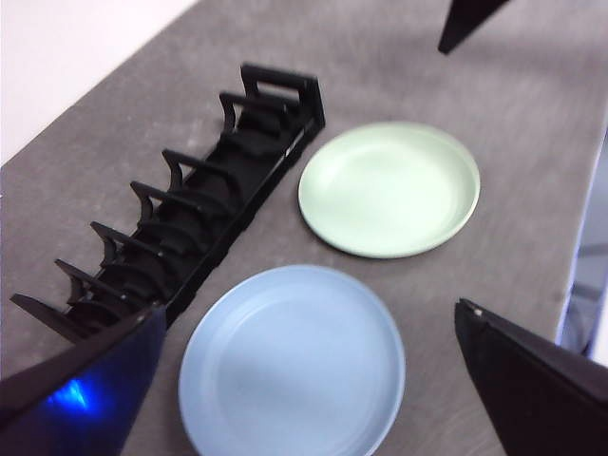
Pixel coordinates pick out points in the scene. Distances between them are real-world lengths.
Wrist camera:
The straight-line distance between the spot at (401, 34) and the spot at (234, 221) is 44.0 cm.
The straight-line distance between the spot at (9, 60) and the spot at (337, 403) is 67.8 cm.
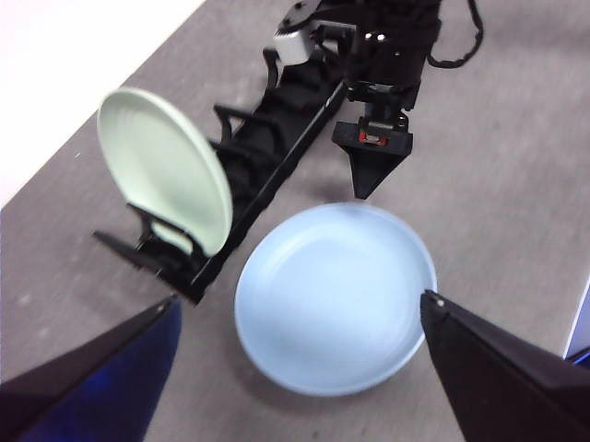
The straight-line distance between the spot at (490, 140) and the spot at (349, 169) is 16.2 cm.
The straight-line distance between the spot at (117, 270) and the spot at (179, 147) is 20.3 cm.
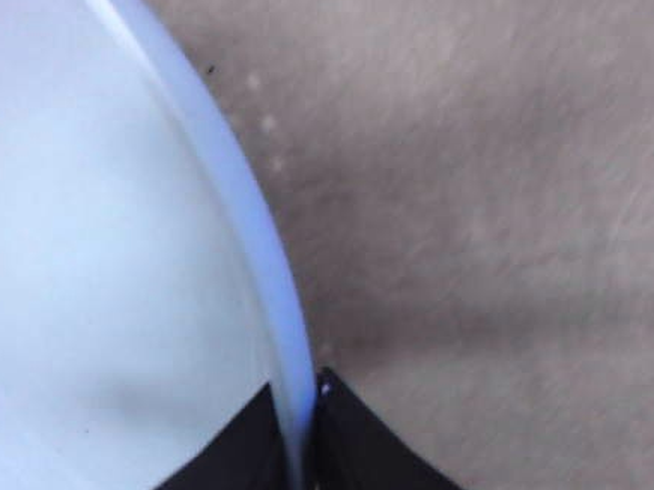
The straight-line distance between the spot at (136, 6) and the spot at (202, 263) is 6.0 cm.
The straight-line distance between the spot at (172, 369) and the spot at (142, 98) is 6.6 cm.
